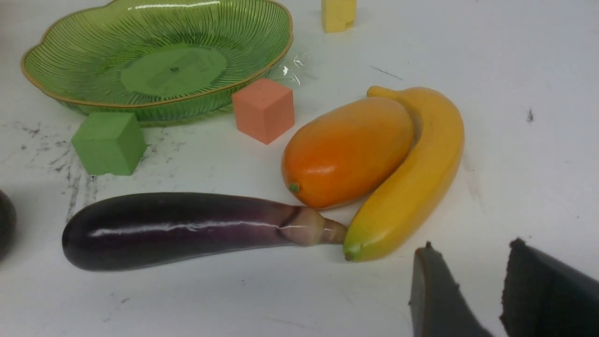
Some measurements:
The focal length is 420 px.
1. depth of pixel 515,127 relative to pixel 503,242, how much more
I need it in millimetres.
approx. 85 millimeters
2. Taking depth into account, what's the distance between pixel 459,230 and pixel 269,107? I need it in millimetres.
approx. 164 millimeters
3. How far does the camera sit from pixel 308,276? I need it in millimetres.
approx. 255 millimeters
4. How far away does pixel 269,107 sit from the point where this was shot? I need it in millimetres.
approx. 328 millimeters
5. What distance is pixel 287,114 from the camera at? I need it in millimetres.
approx. 351 millimeters
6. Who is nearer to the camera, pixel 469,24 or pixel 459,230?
pixel 459,230
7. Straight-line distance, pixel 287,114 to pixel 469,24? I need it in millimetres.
approx. 281 millimeters
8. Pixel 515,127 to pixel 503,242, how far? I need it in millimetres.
approx. 129 millimeters
